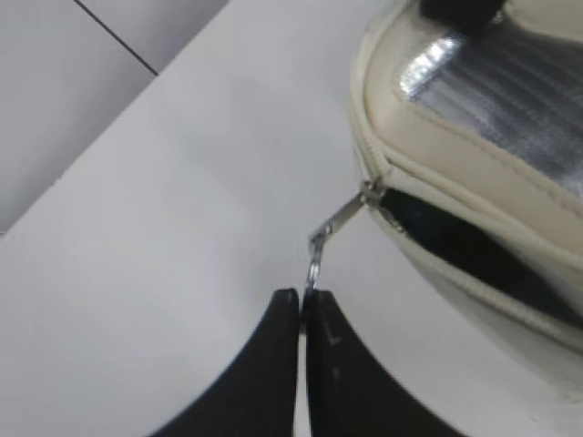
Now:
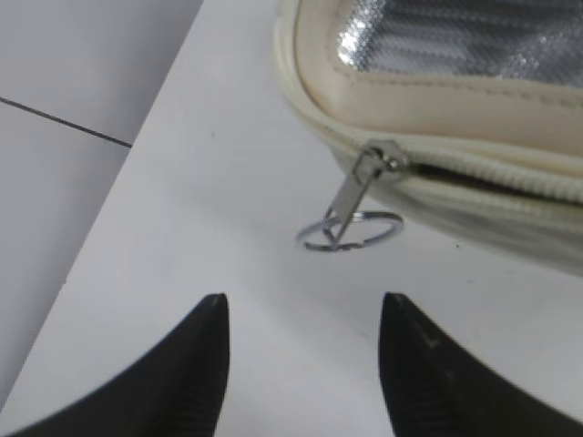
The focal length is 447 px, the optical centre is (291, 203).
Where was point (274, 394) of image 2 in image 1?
[245, 316]
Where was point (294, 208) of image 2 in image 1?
[311, 166]
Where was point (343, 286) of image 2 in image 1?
[336, 242]
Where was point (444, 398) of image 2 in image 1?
on the gripper
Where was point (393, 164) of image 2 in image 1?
moved
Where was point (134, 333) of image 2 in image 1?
[121, 233]
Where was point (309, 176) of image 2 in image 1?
[333, 142]
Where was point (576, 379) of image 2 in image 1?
[510, 361]
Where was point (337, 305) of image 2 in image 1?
[326, 256]
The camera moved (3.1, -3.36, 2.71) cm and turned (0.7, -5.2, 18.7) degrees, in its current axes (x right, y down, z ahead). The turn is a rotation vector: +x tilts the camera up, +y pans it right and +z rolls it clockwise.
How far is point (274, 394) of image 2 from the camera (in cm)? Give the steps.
Match in image 1: (245, 316)
Lens distortion: small
Without the rotation = (245, 316) rotated by (-0.7, 5.2, -18.7) degrees = (324, 324)
Parallax in y = 324 - 394 = -70 px
Pixels from centre = 324 - 203 = 121 px
Depth = (focal length * move down - pixels from centre * move ahead) / parallax = (447 * (-3.36) - 121 * 2.71) / (-70) = (-1501.92 - 327.91) / (-70) = -1829.83 / (-70) = 26.1 cm
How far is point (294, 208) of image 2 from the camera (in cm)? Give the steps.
Match in image 1: (311, 166)
Lens distortion: small
Without the rotation = (311, 166) rotated by (-0.7, 5.2, -18.7) degrees = (339, 160)
Parallax in y = 160 - 208 = -48 px
Pixels from centre = 160 - 203 = -43 px
Depth = (focal length * move down - pixels from centre * move ahead) / parallax = (447 * (-3.36) - (-43) * 2.71) / (-48) = (-1501.92 - (-116.53)) / (-48) = -1385.39 / (-48) = 28.9 cm
